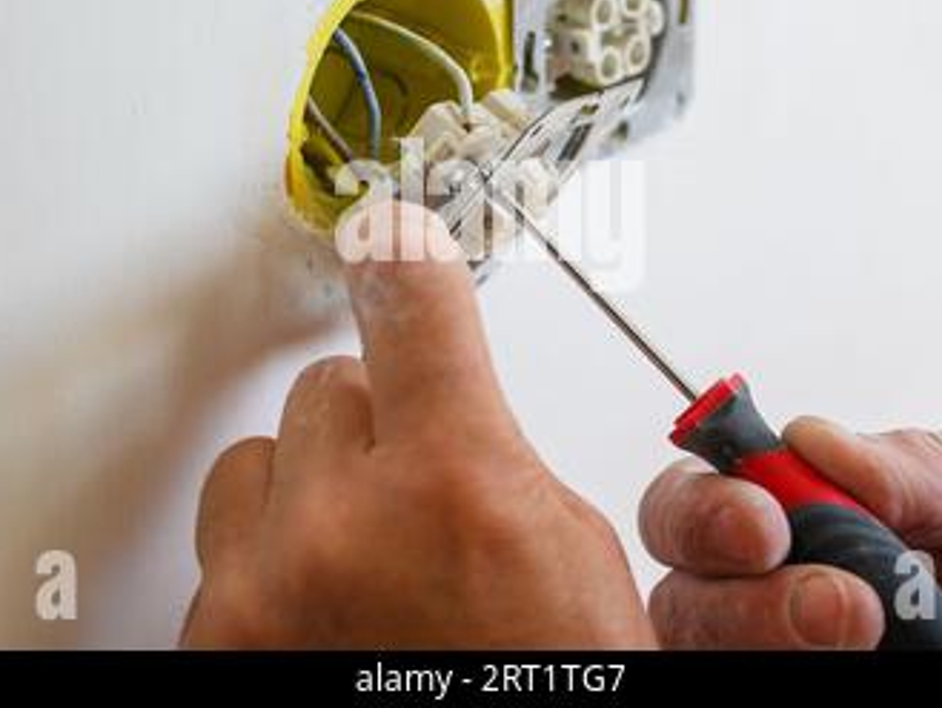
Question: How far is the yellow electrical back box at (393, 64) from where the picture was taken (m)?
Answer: roughly 0.647 meters

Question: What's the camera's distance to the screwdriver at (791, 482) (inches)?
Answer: roughly 23.0 inches

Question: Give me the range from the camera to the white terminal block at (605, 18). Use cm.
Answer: roughly 65.7 centimeters

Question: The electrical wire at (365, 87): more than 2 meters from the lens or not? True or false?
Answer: false

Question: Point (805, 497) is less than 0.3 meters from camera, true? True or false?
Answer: false

